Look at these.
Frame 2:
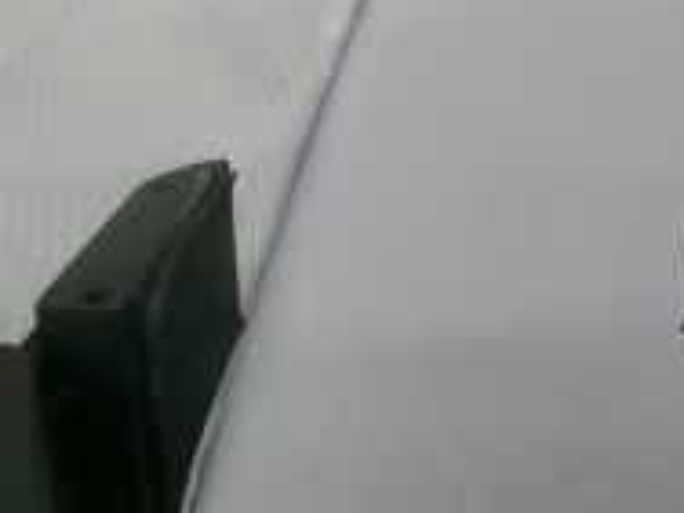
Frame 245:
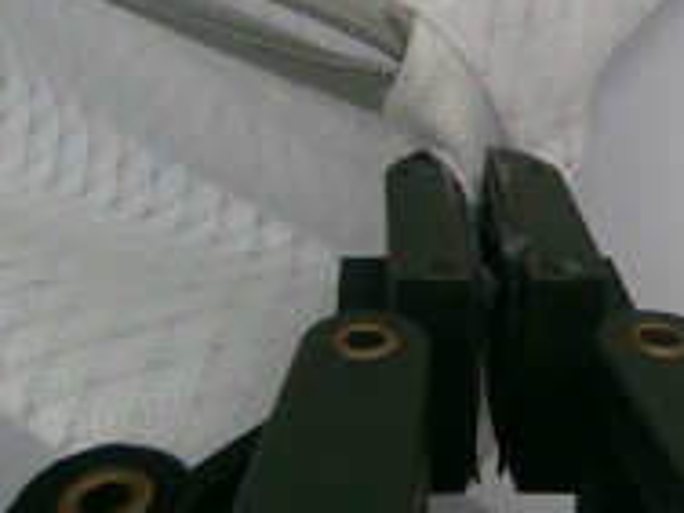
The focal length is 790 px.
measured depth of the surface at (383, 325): 73 millimetres
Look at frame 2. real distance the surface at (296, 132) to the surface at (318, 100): 19 millimetres
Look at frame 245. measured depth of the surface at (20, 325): 136 millimetres
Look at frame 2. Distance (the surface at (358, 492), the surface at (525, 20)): 195 millimetres
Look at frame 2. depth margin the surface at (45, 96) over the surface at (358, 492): 156 millimetres
